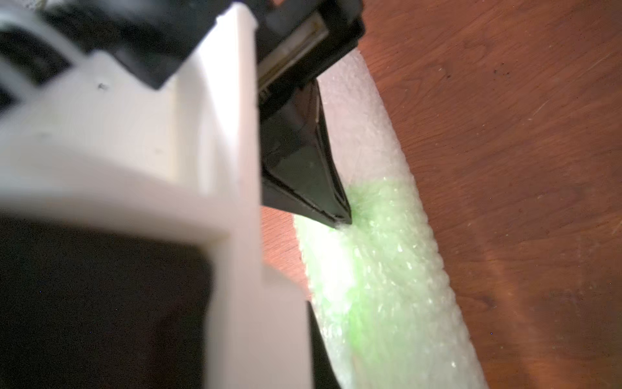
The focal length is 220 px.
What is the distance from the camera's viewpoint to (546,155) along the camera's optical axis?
153 millimetres

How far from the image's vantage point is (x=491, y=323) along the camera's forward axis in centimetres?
14.7

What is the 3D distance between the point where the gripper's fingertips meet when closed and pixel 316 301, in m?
0.071

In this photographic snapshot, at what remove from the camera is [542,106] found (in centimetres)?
15.9

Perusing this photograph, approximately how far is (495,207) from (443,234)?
0.039 m

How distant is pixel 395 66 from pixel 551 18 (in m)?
0.112

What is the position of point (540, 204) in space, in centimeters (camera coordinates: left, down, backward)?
(-16.3, 0.8, -14.8)

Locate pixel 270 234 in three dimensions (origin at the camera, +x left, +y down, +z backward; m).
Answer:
(0.037, 0.046, -0.255)

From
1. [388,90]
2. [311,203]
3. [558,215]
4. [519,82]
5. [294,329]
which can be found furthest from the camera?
[388,90]

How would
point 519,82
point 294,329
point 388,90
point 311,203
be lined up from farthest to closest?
point 388,90 > point 519,82 > point 311,203 > point 294,329

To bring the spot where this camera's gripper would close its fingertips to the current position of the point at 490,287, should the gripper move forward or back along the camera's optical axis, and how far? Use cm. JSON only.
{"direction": "forward", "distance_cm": 5.6}

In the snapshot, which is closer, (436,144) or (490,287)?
(490,287)

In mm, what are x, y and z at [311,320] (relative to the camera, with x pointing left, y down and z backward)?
(-3, 36, -66)

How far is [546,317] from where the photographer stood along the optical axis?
13.6cm

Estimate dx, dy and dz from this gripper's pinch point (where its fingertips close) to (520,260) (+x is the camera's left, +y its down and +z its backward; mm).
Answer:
(-147, -7, -52)

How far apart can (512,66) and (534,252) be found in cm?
13.4

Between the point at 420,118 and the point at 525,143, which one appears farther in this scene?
the point at 420,118

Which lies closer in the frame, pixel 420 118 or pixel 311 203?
pixel 311 203

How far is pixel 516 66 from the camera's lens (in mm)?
172

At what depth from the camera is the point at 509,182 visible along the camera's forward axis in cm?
15.9

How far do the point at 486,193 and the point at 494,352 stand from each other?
0.101 m

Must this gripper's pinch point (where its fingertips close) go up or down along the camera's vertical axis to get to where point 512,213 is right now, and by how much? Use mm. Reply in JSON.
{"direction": "up", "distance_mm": 36}

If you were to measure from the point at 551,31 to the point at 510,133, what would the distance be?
0.263ft

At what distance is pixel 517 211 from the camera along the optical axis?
0.153 metres

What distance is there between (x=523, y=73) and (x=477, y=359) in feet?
0.655

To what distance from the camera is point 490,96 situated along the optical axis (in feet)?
0.580

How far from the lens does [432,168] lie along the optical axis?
186mm
